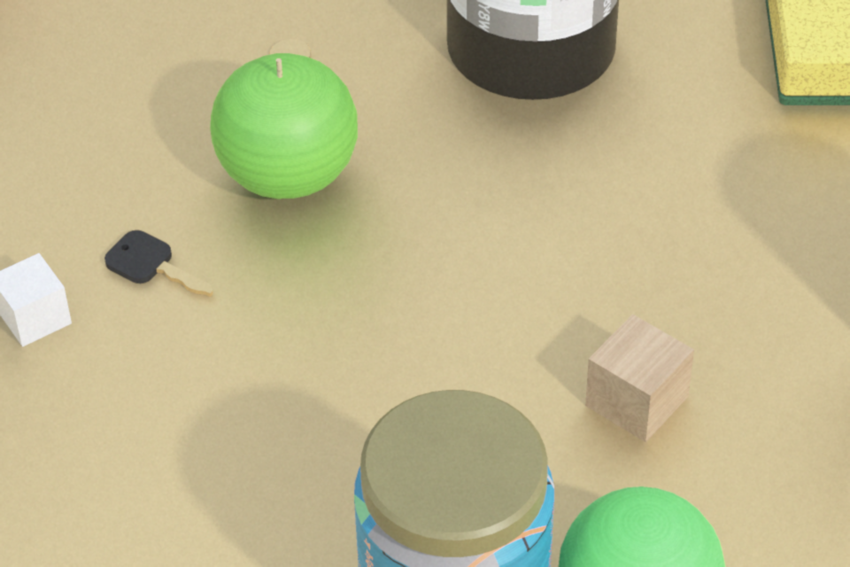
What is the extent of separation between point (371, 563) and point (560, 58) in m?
0.346

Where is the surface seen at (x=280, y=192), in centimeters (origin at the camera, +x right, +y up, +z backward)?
(-6.9, 4.3, -103.1)

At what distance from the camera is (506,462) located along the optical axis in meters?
0.814

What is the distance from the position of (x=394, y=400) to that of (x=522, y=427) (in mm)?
157

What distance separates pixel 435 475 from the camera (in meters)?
0.811

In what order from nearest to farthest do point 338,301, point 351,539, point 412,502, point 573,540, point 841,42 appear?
1. point 412,502
2. point 573,540
3. point 351,539
4. point 338,301
5. point 841,42

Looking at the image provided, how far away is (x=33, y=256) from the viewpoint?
3.280 ft

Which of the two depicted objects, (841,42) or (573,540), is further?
(841,42)

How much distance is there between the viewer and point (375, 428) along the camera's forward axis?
826 mm

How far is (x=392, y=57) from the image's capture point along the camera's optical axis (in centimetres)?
112.3

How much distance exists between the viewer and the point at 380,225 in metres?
1.045

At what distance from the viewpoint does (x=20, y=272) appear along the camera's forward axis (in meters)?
0.993

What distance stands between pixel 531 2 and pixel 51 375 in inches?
11.47

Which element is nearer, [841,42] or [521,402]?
[521,402]

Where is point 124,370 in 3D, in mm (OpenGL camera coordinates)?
(-137, -40, -987)

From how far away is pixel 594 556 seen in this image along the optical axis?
847 mm

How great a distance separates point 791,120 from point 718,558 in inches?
12.12

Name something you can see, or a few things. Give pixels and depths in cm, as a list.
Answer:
- key (149, 262): 102.5 cm
